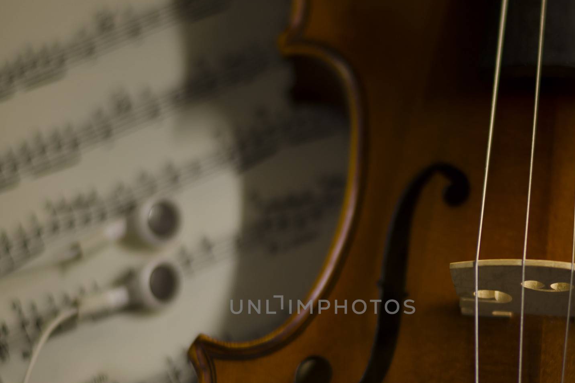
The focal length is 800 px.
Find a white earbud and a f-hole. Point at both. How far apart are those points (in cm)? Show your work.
White earbud: pixel (136, 227), depth ≈ 22.4 cm
F-hole: pixel (388, 290), depth ≈ 18.7 cm
Offset in the image plane ≈ 7.0 cm
Depth offset = 22.4 − 18.7 = 3.7 cm
Straight-line distance = √(offset in the image plane² + depth offset²) = √(7.0² + 3.7²) = 7.9 cm
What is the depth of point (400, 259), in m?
0.19
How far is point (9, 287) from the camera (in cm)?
22.7
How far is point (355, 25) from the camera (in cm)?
20.8
